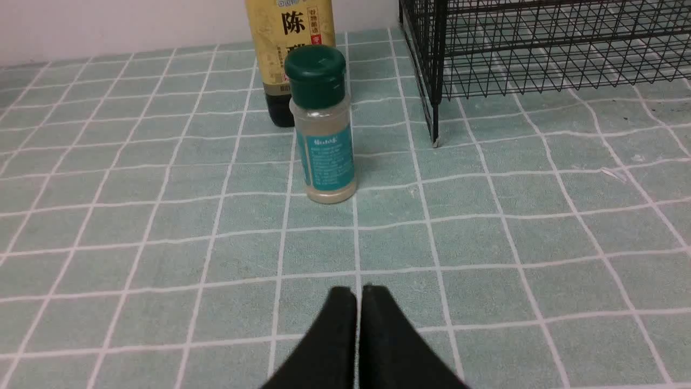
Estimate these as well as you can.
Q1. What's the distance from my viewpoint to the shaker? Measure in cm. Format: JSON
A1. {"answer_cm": 29.9}

